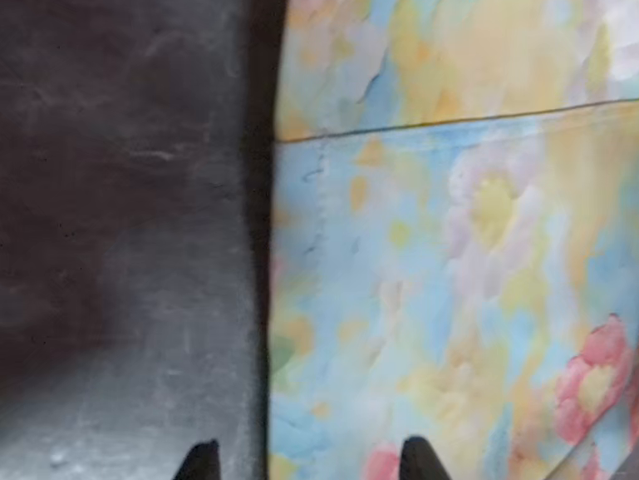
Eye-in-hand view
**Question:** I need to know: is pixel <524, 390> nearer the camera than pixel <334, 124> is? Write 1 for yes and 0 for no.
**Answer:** 0

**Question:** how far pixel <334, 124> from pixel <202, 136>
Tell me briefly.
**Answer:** approx 2.9 cm

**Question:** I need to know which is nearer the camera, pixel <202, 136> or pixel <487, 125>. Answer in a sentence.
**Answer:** I'd say pixel <202, 136>.

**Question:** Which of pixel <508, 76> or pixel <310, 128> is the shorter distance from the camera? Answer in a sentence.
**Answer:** Pixel <310, 128> is nearer the lens.

